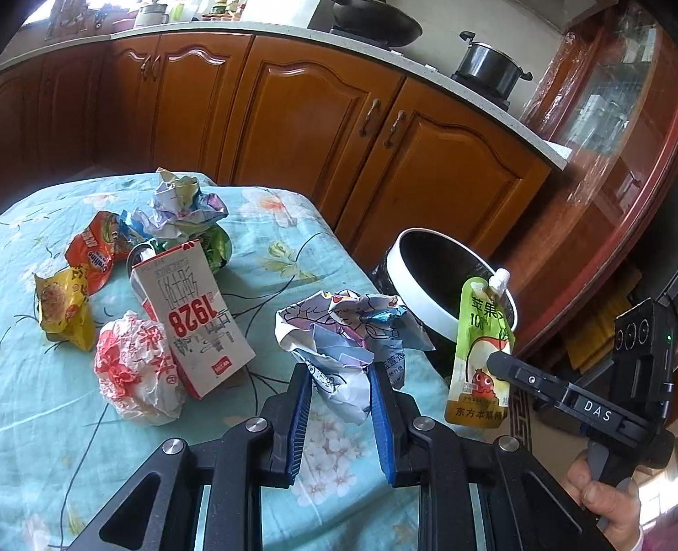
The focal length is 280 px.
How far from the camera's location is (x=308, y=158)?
0.788 metres

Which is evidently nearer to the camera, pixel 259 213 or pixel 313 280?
pixel 313 280

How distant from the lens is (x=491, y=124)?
58.1 centimetres

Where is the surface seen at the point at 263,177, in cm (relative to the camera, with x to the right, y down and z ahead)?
(-24.5, -32.5, 86.5)

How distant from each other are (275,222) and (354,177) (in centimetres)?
51.2

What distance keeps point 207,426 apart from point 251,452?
0.385 ft

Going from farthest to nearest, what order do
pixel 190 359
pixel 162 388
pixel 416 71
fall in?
1. pixel 416 71
2. pixel 190 359
3. pixel 162 388

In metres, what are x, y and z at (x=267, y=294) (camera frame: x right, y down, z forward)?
(-0.065, 0.017, 0.253)

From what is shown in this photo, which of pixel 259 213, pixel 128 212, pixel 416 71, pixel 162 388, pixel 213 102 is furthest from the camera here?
pixel 213 102

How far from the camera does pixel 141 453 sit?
115mm

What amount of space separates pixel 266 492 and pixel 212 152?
1.006 meters

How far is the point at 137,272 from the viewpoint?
0.133 m

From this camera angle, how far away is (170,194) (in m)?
0.174

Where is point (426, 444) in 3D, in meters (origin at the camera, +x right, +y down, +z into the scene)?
(0.025, 0.047, 0.066)

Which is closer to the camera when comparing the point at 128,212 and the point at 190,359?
the point at 190,359

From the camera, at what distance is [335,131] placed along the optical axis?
0.721 metres

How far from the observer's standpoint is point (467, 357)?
179 mm

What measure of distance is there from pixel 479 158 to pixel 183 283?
754 millimetres

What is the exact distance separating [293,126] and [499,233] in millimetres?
682

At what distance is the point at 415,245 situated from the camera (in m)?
0.425

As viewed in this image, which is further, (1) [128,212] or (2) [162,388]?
(1) [128,212]

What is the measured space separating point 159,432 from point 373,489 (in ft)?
0.476

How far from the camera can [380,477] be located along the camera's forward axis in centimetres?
15.4
